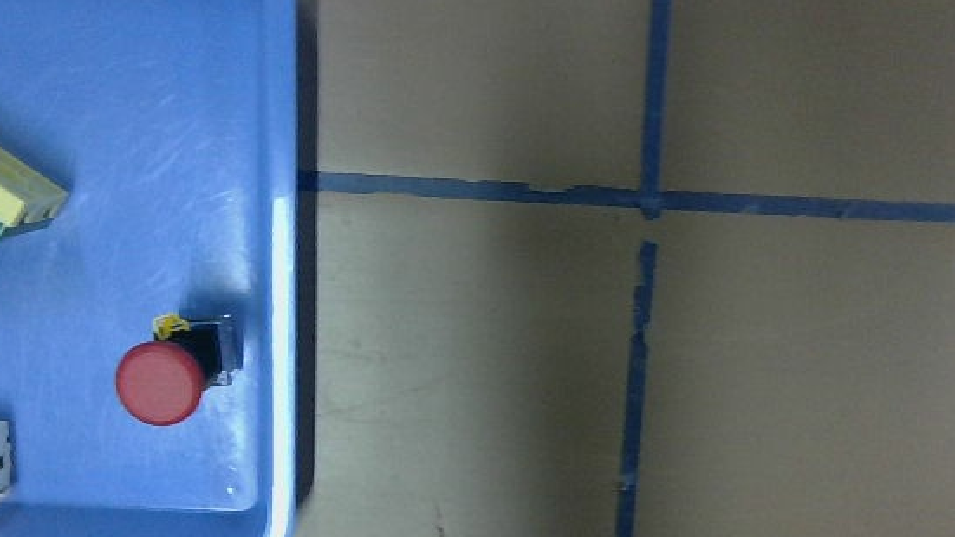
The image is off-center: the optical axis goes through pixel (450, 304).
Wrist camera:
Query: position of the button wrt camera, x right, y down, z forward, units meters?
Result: (-0.129, 0.033, 0.355)
